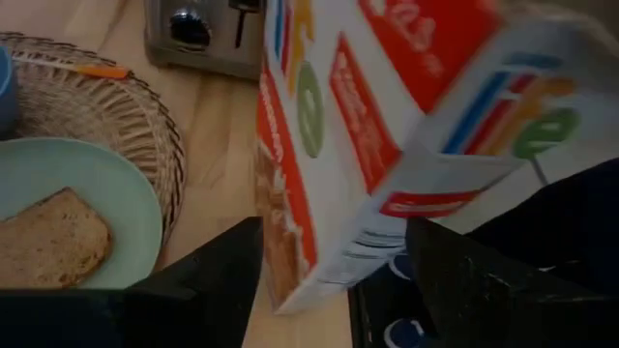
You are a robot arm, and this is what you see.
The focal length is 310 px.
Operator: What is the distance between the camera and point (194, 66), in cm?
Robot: 44.0 cm
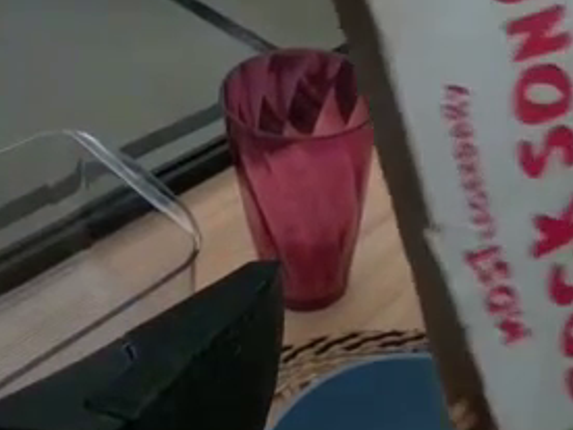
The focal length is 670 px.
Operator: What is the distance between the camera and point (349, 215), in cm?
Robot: 41.1 cm
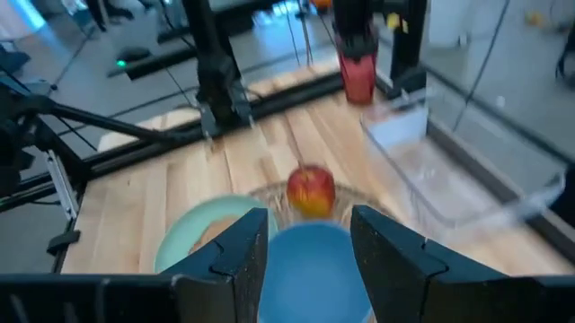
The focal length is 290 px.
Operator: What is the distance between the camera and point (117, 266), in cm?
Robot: 49.6 cm
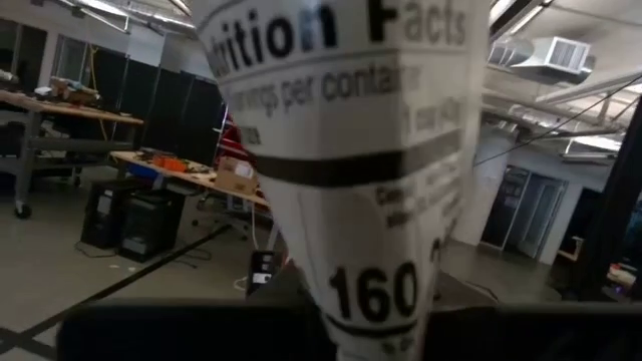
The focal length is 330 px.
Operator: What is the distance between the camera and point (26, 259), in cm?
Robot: 236.4 cm
